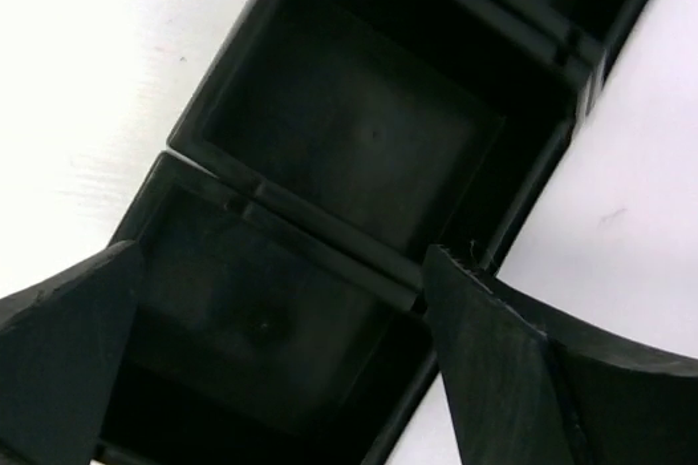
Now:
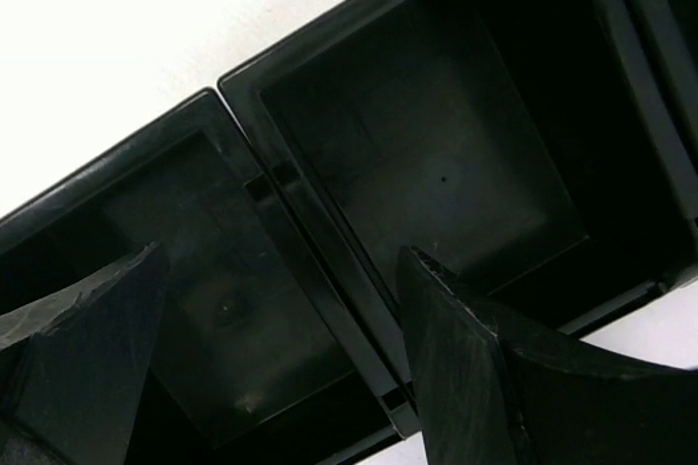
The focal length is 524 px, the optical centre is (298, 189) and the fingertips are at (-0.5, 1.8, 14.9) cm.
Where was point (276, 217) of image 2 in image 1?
[261, 218]
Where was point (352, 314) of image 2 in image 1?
[367, 266]
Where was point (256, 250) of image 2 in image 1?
[262, 267]
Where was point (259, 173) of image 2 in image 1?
[232, 194]
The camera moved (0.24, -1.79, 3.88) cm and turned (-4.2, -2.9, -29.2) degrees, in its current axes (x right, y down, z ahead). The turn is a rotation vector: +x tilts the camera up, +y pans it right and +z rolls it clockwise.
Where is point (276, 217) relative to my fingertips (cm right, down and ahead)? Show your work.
In image 1: (261, 218)
Lens distortion: small
With the camera's turn undone = (261, 218) rotated by (4.2, 2.9, 29.2) degrees = (287, 166)
Shift in y = 166 - 217 = -51 px
Pixels from centre = 166 - 189 = -23 px
Depth = (focal length · move down - pixels from centre · move ahead) / shift = (524 · (-1.79) - (-23) · 3.88) / (-51) = (-937.96 - (-89.24)) / (-51) = -848.72 / (-51) = 16.6 cm
Right of the camera = (x - centre x) · depth / focal length = (276 - 298) · 16.6 / 524 = -0.7 cm
Down from the camera = (y - centre y) · depth / focal length = (217 - 189) · 16.6 / 524 = 0.9 cm
From the fingertips = (right, down, depth) - fingertips = (-0.7, 0.9, 16.6) - (-0.5, 1.8, 14.9) = (-0.2, -0.9, 1.7) cm
Is that point where the fingertips would close? no
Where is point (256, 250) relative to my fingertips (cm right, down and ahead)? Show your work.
In image 1: (262, 267)
Lens distortion: small
With the camera's turn undone = (262, 267) rotated by (4.2, 2.9, 29.2) degrees = (264, 209)
Shift in y = 209 - 250 = -41 px
Pixels from centre = 209 - 189 = 20 px
Depth = (focal length · move down - pixels from centre · move ahead) / shift = (524 · (-1.79) - 20 · 3.88) / (-41) = (-937.96 - 77.6) / (-41) = -1015.56 / (-41) = 24.8 cm
Right of the camera = (x - centre x) · depth / focal length = (256 - 298) · 24.8 / 524 = -2.0 cm
Down from the camera = (y - centre y) · depth / focal length = (250 - 189) · 24.8 / 524 = 2.9 cm
From the fingertips = (right, down, depth) - fingertips = (-2.0, 2.9, 24.8) - (-0.5, 1.8, 14.9) = (-1.5, 1.1, 9.9) cm
Is that point where the fingertips would close? no
